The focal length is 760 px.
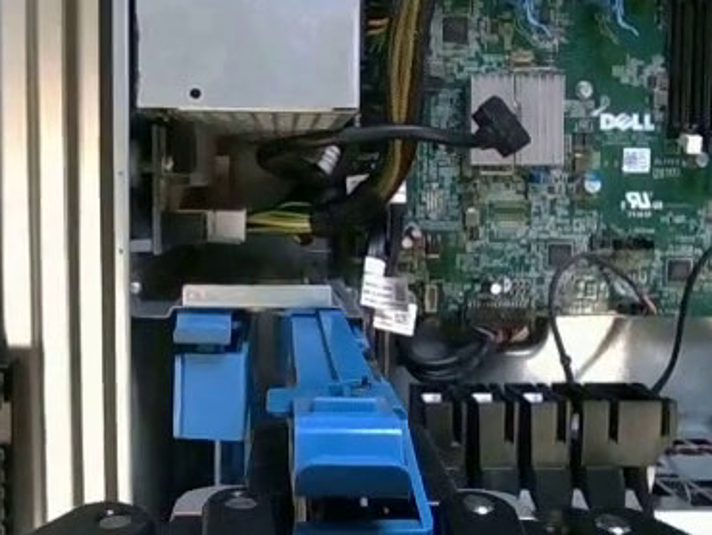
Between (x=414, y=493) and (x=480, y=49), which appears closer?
(x=414, y=493)

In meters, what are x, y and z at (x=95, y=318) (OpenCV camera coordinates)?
(-0.132, 0.026, 0.373)

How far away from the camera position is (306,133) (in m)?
0.280

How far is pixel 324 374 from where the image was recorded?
16.6cm

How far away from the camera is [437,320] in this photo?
376 mm

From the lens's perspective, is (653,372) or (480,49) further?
(653,372)

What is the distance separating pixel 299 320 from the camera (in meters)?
0.207

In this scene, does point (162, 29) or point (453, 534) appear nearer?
point (453, 534)

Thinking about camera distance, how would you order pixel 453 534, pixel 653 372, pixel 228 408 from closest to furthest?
pixel 453 534 → pixel 228 408 → pixel 653 372

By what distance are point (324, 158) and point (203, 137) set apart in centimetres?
9.6

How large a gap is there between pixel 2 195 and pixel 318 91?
23.0 centimetres

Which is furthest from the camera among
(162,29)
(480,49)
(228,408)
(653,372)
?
(653,372)

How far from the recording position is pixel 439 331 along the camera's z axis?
0.377 m

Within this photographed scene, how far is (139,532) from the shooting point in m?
0.099

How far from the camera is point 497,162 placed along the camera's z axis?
0.363 meters

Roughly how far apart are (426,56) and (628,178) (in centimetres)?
14.6

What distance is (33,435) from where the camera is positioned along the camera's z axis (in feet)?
1.238

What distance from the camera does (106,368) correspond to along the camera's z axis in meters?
0.375

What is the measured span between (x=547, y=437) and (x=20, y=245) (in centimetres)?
26.5

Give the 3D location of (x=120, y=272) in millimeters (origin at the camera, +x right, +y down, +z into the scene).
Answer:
(-66, 1, 207)

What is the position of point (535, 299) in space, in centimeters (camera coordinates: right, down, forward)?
(8.7, 1.5, 37.9)

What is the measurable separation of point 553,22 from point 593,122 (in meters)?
0.052

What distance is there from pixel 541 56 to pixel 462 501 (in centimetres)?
29.4
